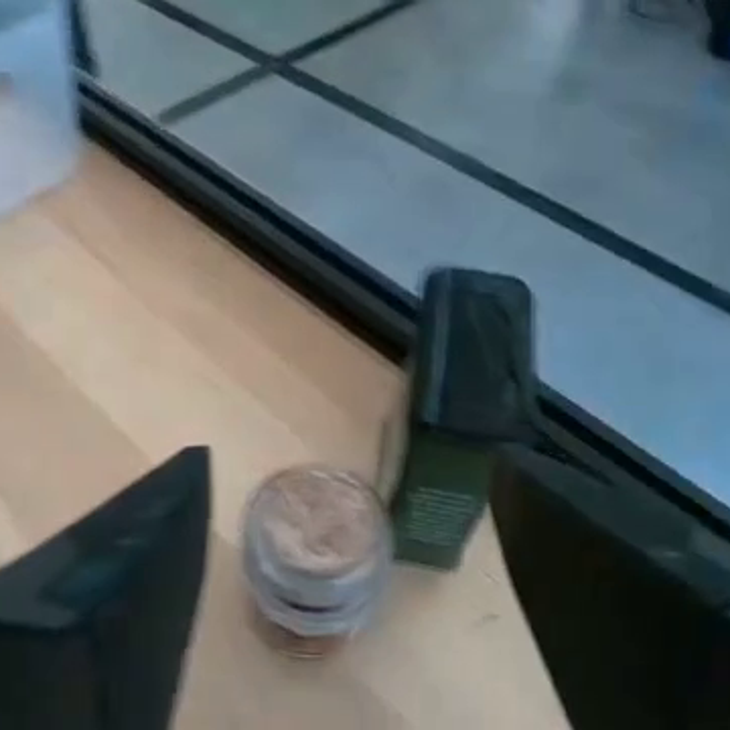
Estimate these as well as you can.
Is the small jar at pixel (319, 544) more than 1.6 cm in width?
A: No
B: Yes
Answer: B
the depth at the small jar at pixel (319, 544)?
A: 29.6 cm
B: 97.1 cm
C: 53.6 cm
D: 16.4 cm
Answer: D
